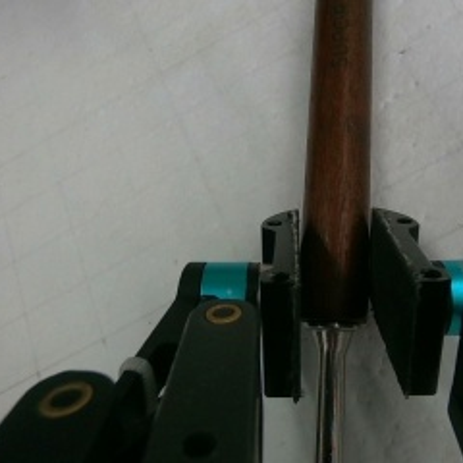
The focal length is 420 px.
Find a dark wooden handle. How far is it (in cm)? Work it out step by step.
Location: (338, 164)
Edge pixels: (308, 162), (369, 163)
Size in the image = sqrt((369 - 308)^2 + (163 - 162)^2) = 61 px
True size ≈ 1.4 cm
Depth = focal length * true size / size in the image = 420 * 1.4 / 61 = 9.6 cm
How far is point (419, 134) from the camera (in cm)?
12.1
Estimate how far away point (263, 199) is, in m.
0.13
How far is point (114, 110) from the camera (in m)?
0.15
